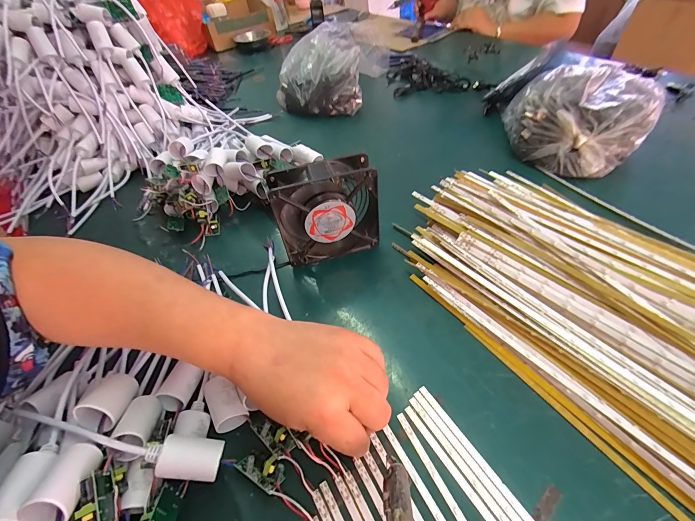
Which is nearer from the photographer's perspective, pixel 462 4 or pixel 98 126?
pixel 98 126

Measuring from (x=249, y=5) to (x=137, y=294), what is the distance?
58.00 inches

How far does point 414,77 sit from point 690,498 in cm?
82.8

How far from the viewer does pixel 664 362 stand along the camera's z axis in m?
0.268

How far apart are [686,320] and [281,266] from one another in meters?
0.407

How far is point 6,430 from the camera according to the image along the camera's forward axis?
27.7 centimetres

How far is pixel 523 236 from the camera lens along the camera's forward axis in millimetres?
359

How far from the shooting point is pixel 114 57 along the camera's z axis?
60.0 centimetres

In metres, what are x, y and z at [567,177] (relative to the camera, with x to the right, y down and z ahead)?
(0.331, -0.125, 0.488)

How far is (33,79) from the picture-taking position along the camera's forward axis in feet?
1.807

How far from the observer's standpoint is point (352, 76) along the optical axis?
67.0cm

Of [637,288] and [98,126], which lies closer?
[637,288]

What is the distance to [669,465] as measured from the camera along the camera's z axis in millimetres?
238

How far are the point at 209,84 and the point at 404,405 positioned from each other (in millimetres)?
956

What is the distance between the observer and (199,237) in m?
0.470

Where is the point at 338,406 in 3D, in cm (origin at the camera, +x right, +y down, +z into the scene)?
(-0.6, 9.8, 21.9)

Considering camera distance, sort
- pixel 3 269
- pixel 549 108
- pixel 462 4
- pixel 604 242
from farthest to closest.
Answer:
1. pixel 462 4
2. pixel 549 108
3. pixel 604 242
4. pixel 3 269

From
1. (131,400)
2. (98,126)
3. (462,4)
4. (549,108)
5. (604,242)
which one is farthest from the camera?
(462,4)

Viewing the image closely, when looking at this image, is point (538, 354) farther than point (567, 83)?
No

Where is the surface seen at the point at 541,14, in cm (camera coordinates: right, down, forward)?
(57.4, -72.9, 96.2)

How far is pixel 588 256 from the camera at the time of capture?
326mm

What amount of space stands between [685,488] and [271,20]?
1.523 meters

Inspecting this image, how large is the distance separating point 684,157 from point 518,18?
0.759m
